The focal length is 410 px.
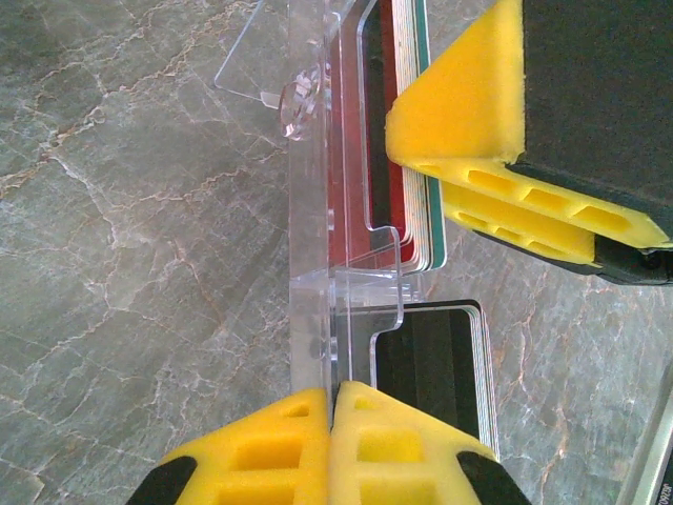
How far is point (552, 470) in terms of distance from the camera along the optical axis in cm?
27.9

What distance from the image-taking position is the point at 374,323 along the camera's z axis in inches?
4.40

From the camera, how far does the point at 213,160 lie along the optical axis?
0.18 meters

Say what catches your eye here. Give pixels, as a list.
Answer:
- holder [310, 210]

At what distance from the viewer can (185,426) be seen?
0.16 meters

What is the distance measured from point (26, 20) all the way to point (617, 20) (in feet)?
0.62

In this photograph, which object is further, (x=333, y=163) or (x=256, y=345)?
(x=256, y=345)

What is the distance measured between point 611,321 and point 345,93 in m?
0.35

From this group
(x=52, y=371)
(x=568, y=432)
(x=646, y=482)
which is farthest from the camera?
(x=646, y=482)

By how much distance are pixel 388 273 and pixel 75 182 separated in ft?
0.40

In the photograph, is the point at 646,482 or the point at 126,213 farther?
the point at 646,482

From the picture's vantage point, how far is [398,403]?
0.260 feet

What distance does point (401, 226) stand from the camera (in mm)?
115

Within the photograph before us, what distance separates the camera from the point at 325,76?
11.8 cm

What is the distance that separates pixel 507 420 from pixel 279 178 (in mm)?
208

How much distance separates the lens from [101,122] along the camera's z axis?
0.16m

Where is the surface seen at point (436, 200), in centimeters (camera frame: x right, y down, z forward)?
(3.0, -1.5, 11.6)

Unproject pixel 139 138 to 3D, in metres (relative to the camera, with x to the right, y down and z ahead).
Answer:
(-0.079, -0.047, 0.169)
